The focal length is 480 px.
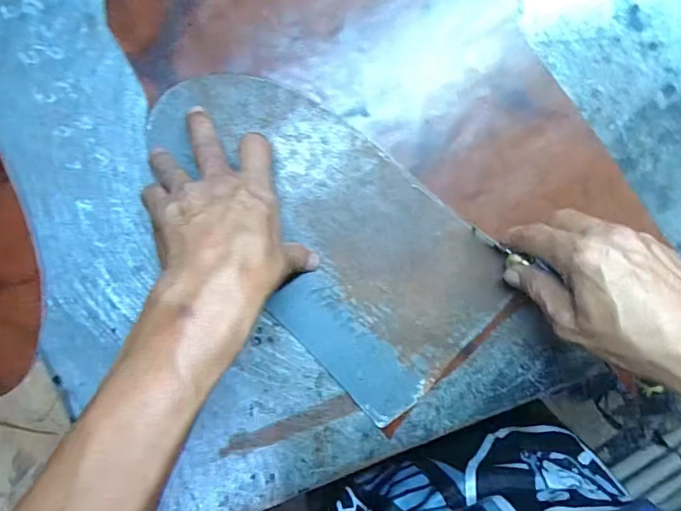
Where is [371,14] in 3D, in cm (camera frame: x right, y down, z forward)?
(2.3, -17.9, 35.8)

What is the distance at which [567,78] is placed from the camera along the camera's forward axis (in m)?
0.370

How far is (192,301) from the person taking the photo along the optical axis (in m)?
0.236

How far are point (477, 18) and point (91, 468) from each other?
37.5cm

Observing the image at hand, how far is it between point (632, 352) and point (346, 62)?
10.64 inches

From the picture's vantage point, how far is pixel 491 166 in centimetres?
37.0

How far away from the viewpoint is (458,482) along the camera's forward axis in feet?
1.428

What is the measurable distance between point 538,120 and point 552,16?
0.078 meters

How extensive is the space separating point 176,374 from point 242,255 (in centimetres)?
6.8

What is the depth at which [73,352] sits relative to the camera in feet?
1.191

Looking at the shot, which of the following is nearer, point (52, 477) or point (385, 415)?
point (52, 477)

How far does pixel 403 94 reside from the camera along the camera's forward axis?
1.201ft

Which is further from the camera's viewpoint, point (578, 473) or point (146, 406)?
point (578, 473)

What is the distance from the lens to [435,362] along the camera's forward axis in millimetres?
378

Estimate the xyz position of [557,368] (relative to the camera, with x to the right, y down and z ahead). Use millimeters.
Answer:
(173, 90, 383)

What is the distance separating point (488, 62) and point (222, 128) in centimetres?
20.8

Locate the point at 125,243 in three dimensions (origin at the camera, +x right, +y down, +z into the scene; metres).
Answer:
(-0.163, -0.009, 0.364)

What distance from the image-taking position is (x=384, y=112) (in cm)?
36.8

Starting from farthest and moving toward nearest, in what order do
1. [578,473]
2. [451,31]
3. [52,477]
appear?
[578,473]
[451,31]
[52,477]

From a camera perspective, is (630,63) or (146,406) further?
(630,63)

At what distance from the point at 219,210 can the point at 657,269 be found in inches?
9.76

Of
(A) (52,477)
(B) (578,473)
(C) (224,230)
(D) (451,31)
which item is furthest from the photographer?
(B) (578,473)

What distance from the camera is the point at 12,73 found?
1.154 ft
